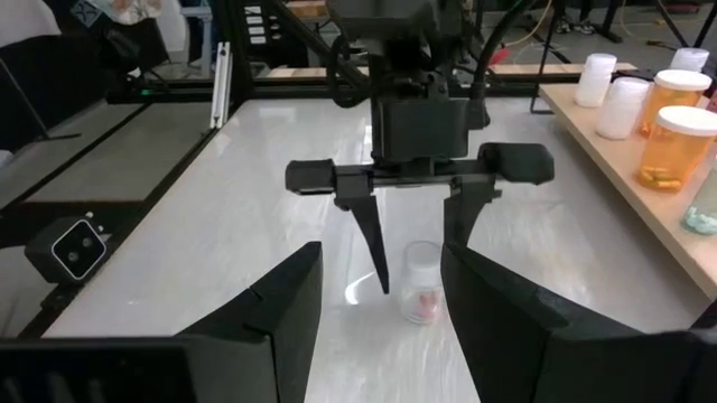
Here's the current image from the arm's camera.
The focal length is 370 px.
- If this photo were printed on thin paper and viewed from the front, which side would the orange bottle at pixel (680, 85) be on, left or right?
= right
- If I rotate the picture 90 degrees clockwise, is the gripper above or below the orange bottle at pixel (680, 85)?
= above
- Which sideways error, right or left from the camera's view, does the cylindrical bottle at pixel (621, 110) have when the gripper is the reference?
= right
- Suppose you stand behind the camera facing the same way. Which shoulder, right or left, is the cylindrical bottle at pixel (621, 110) closer to?
= right
